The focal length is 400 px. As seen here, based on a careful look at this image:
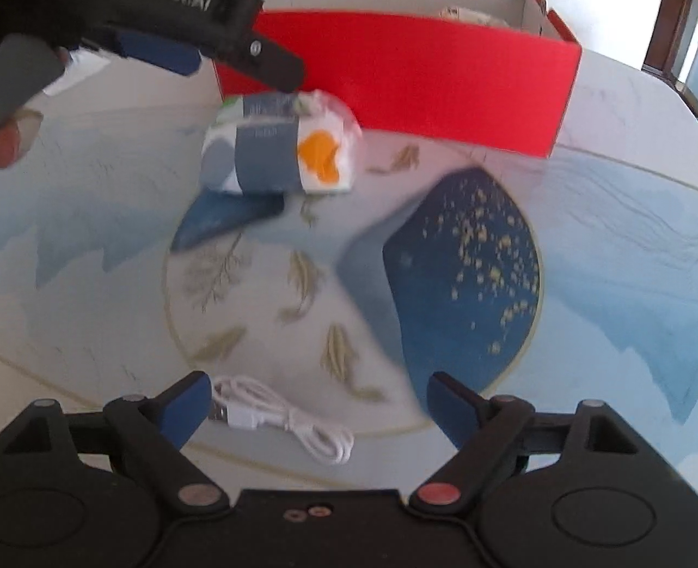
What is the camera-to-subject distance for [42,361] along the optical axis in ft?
0.699

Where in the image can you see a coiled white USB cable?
[280, 417]

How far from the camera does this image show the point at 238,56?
0.130m

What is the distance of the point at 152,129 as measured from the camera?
348 millimetres

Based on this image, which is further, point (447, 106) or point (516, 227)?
point (447, 106)

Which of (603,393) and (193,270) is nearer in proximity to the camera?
(603,393)

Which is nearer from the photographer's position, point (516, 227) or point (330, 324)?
point (330, 324)

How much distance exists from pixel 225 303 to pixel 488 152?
23.5 centimetres

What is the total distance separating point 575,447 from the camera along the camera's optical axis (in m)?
0.067

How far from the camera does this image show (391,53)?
255mm

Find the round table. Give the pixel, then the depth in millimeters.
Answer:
[628,259], 249 millimeters

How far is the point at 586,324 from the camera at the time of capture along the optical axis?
0.223m

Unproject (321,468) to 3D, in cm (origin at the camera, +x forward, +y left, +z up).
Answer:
(18.4, 1.2, -9.0)

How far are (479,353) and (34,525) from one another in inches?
8.40

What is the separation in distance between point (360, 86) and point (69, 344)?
28.1 centimetres

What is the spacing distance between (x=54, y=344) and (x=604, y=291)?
37.2cm

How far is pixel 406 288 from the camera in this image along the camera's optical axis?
240mm

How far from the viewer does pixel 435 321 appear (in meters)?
0.227

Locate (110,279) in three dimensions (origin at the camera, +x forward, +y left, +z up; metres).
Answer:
(0.249, 0.166, 0.003)
